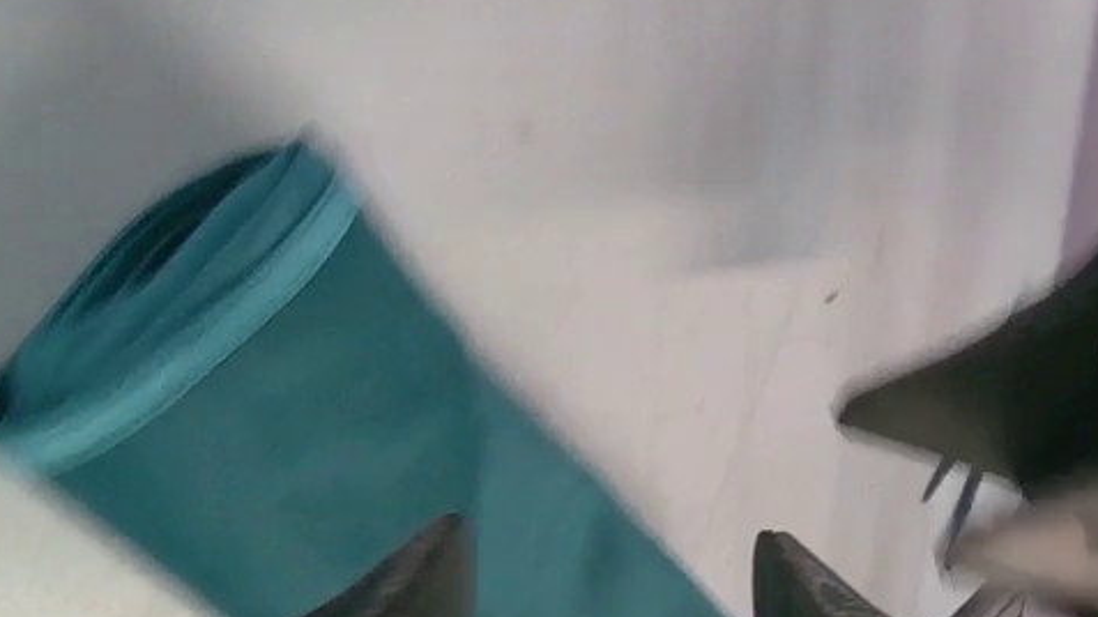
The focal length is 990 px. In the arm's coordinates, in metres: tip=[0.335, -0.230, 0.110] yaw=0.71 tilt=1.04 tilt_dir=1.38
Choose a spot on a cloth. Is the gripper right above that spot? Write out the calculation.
Cloth: at (242, 392)
Where the gripper would land: (275, 443)
Gap right in the picture ≈ -0.006 m
Gap up in the picture ≈ 0.012 m
Picture right, in the arm's axes = (cos(yaw), sin(yaw)) = (cos(0.71), sin(0.71)) = (0.758, 0.652)
Picture up, in the arm's axes = (-sin(yaw), cos(yaw)) = (-0.652, 0.758)
Move = gap right × picture right + gap up × picture up = -0.006 × (0.758, 0.652) + 0.012 × (-0.652, 0.758) = (-0.012, 0.005) m
Goal = tip + move = (0.335, -0.230) + (-0.012, 0.005) = (0.323, -0.225) m
Length of the move = √((-0.012)² + 0.005²) = 0.013 m
Lined up (within 0.02 m)? 0.013 < 0.02, so yes
